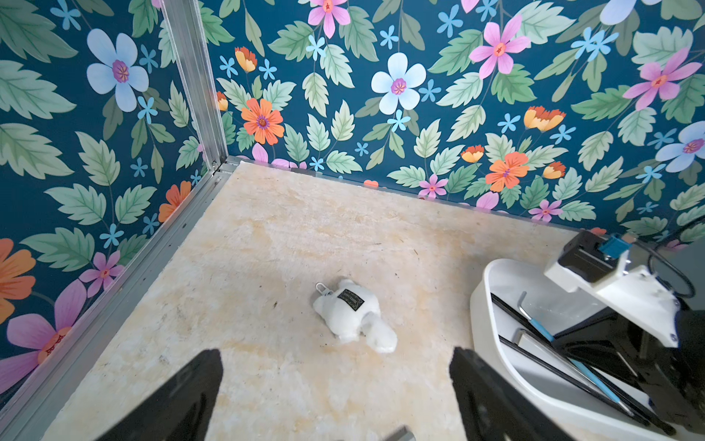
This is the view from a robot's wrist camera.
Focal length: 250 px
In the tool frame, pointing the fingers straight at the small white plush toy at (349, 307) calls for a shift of 6 millimeters right and 126 millimeters down.
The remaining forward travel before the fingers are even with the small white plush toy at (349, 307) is 152 millimeters.
